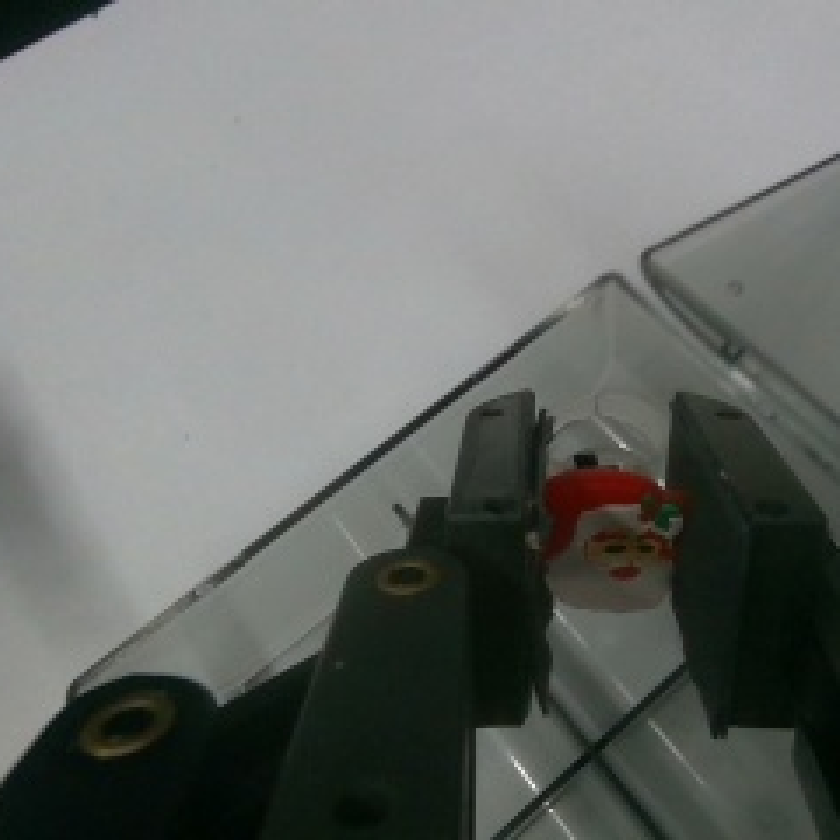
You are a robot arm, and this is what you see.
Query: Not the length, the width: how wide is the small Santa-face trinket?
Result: 1.4 centimetres
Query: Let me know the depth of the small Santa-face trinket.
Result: 8.8 centimetres
